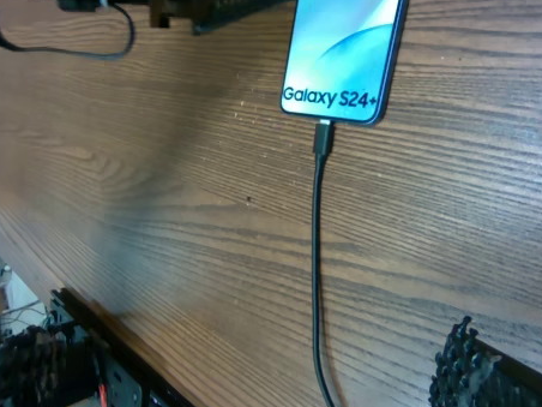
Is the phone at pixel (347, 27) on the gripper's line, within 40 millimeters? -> No.
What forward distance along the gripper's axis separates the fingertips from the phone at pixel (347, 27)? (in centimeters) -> About 19.0 centimeters.
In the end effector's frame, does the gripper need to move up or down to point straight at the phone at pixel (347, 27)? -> Up.
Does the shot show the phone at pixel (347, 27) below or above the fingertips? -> Above.
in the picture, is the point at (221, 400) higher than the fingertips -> No.
